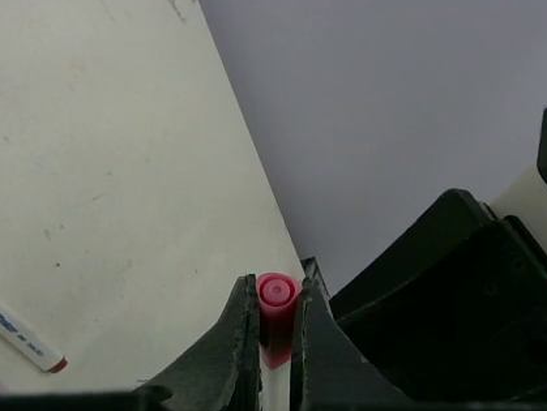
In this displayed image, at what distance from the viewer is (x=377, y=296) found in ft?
0.62

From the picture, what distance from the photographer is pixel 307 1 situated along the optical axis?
74.0cm

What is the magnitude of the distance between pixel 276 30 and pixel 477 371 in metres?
0.68

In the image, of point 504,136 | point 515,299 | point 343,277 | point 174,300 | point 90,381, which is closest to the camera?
point 515,299

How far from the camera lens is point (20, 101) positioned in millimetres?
357

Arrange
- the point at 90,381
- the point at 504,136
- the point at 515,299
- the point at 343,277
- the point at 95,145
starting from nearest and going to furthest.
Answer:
the point at 515,299 < the point at 90,381 < the point at 95,145 < the point at 504,136 < the point at 343,277

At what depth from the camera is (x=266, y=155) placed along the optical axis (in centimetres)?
83.0

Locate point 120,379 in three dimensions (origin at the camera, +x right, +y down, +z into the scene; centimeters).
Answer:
(-10.7, 12.2, 37.0)

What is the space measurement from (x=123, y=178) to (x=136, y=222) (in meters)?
0.04

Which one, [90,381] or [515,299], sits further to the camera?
[90,381]

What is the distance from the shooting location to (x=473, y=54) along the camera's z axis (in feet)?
2.32

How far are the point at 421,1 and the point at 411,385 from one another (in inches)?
25.71

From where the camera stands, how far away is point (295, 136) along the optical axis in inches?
31.83

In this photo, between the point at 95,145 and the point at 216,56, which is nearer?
the point at 95,145

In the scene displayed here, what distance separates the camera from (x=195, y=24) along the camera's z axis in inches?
27.22

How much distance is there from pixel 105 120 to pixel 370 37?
444 millimetres

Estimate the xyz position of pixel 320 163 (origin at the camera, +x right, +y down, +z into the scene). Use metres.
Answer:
(0.076, -0.067, 0.814)

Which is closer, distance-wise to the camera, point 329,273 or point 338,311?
point 338,311

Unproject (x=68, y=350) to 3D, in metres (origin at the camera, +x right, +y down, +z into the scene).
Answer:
(-0.129, 0.092, 0.335)

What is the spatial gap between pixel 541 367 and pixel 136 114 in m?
0.42

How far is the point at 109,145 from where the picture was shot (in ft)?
1.43

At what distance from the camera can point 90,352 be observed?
0.35 m

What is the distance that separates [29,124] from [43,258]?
0.307ft
